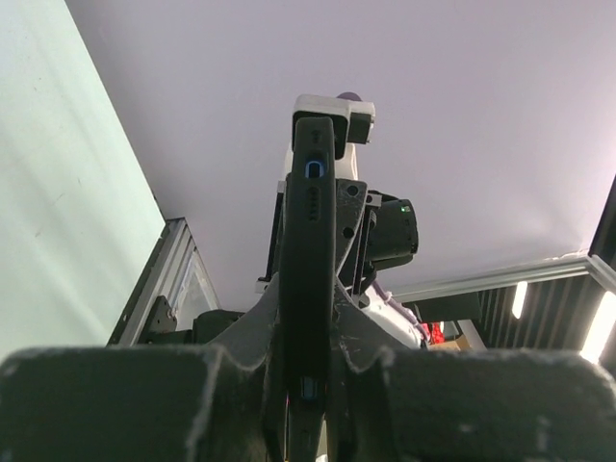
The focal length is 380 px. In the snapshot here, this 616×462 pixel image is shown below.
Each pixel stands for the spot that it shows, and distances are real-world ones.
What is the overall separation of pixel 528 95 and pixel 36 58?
30.12 inches

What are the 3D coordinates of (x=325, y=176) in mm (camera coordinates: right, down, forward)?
(4, -16, 106)

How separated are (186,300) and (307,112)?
554 mm

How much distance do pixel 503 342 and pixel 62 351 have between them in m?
4.64

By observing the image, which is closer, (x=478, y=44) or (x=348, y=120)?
(x=348, y=120)

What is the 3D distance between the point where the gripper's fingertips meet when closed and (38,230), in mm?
364

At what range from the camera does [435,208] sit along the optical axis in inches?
32.19

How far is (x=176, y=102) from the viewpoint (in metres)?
0.65

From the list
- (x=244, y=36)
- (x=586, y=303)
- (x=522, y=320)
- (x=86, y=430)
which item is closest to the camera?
(x=86, y=430)

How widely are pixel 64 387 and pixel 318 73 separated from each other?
2.218 ft

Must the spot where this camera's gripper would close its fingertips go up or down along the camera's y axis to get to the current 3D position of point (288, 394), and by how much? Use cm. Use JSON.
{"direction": "down", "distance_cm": 2.6}

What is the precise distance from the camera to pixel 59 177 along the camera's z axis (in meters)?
0.43

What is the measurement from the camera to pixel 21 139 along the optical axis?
1.248ft

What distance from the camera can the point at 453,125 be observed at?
0.71 m

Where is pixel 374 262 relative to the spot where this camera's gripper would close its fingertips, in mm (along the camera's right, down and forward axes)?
(66, 11, 232)

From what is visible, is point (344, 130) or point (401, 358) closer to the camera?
point (401, 358)

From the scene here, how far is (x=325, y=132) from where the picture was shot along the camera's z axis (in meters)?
0.12

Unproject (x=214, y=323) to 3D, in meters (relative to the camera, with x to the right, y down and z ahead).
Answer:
(-0.140, 0.129, 0.541)

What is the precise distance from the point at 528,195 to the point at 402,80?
0.40 m

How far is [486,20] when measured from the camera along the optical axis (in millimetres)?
613

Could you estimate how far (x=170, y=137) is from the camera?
27.05 inches

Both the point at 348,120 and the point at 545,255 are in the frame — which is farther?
the point at 545,255

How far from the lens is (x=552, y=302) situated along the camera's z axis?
3.05 meters

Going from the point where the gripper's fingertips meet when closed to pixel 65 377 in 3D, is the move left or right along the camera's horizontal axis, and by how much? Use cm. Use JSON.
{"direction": "left", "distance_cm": 2.0}

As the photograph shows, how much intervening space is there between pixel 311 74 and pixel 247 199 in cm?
27.4

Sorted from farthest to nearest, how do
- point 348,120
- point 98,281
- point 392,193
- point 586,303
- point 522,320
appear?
point 522,320
point 586,303
point 392,193
point 98,281
point 348,120

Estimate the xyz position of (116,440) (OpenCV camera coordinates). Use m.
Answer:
(-0.016, 0.017, 0.030)
